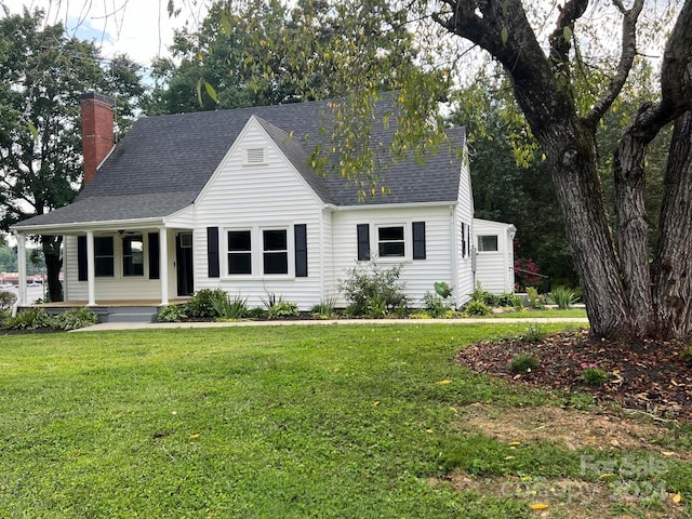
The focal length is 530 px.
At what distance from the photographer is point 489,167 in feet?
85.5

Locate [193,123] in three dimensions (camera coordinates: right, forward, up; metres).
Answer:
(-5.84, 20.16, 5.18)

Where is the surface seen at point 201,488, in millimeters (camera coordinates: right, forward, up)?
(-971, 3555, -1539)

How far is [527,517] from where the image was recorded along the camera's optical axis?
9.98 ft

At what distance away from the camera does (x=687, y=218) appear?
20.0ft

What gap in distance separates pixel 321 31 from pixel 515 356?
511 cm

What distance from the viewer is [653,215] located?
75.9ft

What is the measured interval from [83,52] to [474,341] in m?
7.02

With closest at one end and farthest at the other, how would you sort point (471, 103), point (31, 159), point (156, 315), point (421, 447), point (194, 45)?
point (421, 447)
point (194, 45)
point (471, 103)
point (156, 315)
point (31, 159)

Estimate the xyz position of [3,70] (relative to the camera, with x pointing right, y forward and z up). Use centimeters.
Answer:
(-1311, 2023, 723)

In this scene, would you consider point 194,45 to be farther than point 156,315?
No

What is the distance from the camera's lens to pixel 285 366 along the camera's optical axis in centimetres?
711

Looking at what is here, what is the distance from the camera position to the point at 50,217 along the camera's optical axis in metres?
16.4

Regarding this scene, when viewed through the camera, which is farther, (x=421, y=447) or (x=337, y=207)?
(x=337, y=207)

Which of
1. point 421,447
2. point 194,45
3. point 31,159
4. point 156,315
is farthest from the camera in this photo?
point 31,159

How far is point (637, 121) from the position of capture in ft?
20.5

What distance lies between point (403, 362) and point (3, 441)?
4465 mm

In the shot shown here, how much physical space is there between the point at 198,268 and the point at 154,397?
10.5 meters

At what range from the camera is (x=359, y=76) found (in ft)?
25.0

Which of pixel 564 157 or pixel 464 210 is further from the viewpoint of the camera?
pixel 464 210

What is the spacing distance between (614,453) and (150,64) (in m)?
5.03

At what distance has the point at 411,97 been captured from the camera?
6.96m

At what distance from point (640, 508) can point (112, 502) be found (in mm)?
3243
